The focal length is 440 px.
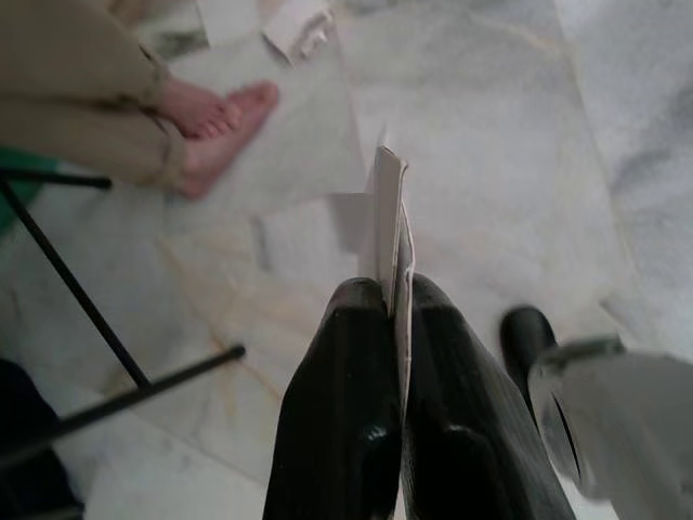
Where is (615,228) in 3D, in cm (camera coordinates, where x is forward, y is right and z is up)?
(58.7, 35.9, 4.5)

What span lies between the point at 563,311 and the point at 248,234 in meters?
0.50

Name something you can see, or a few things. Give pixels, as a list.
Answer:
- thin white paper scrap (387, 212)

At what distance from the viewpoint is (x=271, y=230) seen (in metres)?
0.73

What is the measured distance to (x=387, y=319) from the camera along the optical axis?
7.4 cm

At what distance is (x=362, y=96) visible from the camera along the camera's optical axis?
0.70 meters

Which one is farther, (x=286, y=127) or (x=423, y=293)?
(x=286, y=127)

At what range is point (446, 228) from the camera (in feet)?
2.10

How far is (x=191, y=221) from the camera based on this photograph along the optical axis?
78.5 cm

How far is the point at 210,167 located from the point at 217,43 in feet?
0.81

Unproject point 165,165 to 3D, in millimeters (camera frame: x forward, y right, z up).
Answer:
(637, -269, 141)

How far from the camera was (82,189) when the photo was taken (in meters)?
0.85

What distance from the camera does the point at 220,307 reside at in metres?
0.75

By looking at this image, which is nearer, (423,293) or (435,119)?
(423,293)

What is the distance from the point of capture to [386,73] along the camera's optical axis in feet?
2.26

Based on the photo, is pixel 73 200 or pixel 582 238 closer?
pixel 582 238

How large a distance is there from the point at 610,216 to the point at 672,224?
75 millimetres

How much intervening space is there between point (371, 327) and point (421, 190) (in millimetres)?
609
